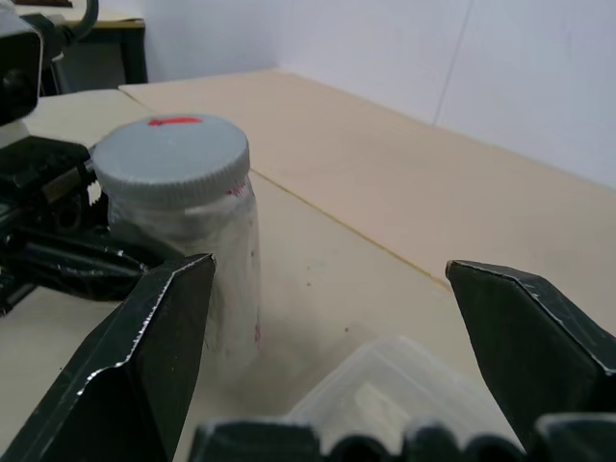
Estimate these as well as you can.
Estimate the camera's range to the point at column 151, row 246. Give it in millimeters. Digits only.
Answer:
134
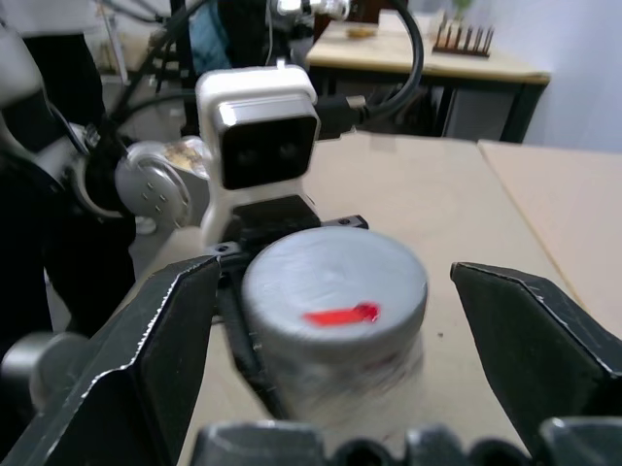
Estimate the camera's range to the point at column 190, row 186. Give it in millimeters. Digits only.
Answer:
264
